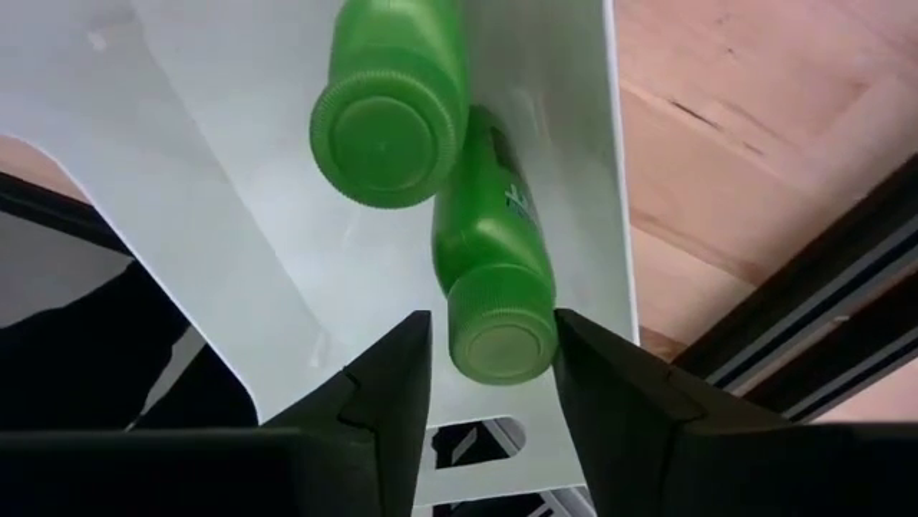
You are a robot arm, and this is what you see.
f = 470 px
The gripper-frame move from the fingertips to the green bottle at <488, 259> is 0.4 cm left, 2.1 cm up and 0.5 cm back.
